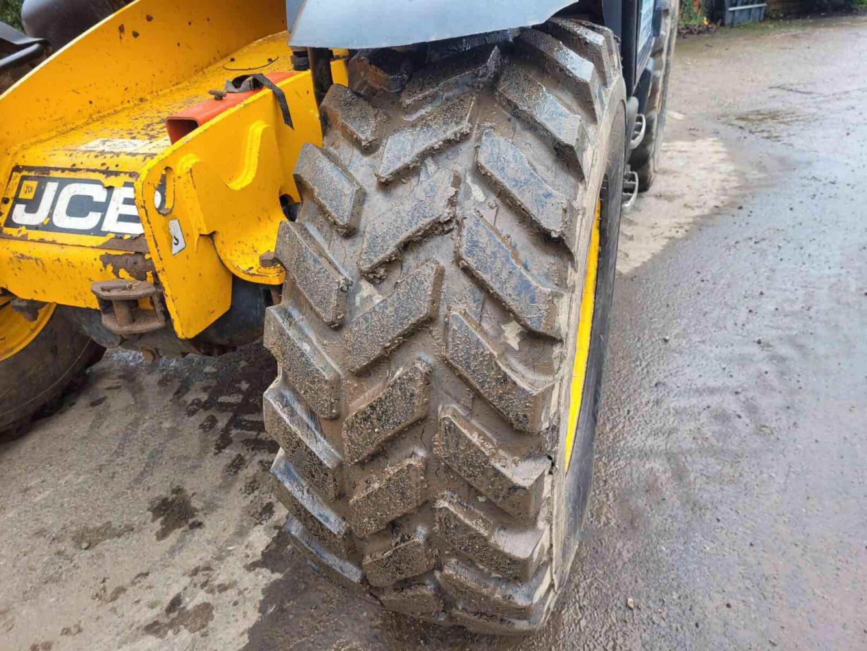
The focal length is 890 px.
the black rubber strap depth:
2.03 m.
depth to the black tire at (446, 322):
1.45 m.
the spot at (851, 548) depth (from camera):
2.09 m.
